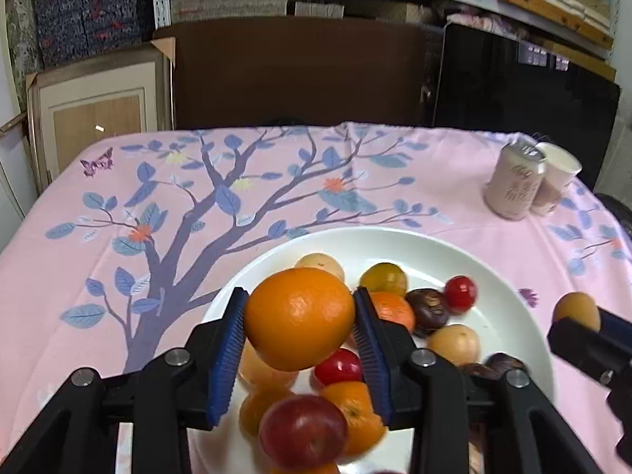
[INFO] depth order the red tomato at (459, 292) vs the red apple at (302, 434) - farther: the red tomato
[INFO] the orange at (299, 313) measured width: 4cm
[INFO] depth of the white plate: 22cm
